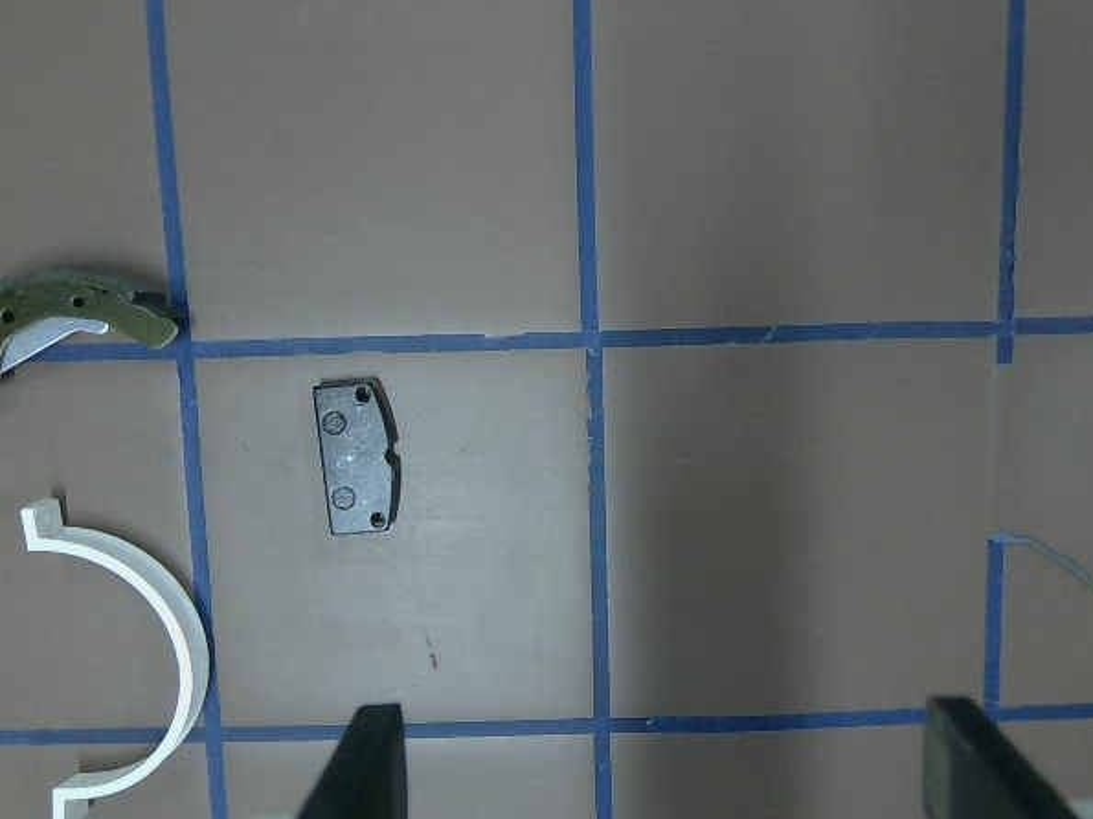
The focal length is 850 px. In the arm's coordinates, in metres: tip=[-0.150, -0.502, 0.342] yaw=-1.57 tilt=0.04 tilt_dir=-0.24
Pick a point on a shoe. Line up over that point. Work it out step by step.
Shoe: at (85, 313)
Where the gripper would land: (613, 463)
Gap right in the picture ~ -0.295 m
Gap up in the picture ~ 0.095 m
Picture right, in the arm's axes = (cos(yaw), sin(yaw)) = (cos(-1.57), sin(-1.57)) = (0.001, -1.000)
Picture up, in the arm's axes = (-sin(yaw), cos(yaw)) = (1.000, 0.001)
Move = gap right * picture right + gap up * picture up = -0.295 * (0.001, -1.000) + 0.095 * (1.000, 0.001) = (0.095, 0.295) m
New position = tip + move = (-0.150, -0.502) + (0.095, 0.295) = (-0.055, -0.207) m
Distance to move = sqrt(0.095**2 + 0.295**2) = 0.310 m
Lined up to begin with (within 0.02 m)? 0.310 >= 0.02, so no
